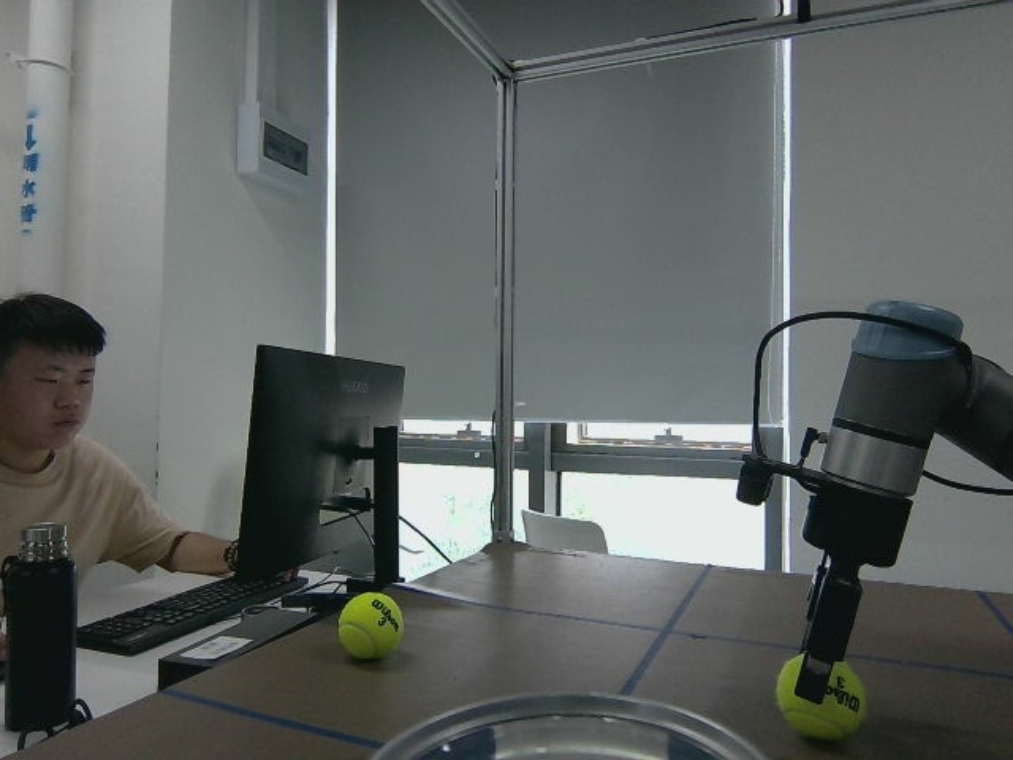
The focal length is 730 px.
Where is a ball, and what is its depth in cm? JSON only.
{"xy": [371, 621], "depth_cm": 76.7}
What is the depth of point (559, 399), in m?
2.632
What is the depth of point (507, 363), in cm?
138.1
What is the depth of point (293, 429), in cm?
103.0
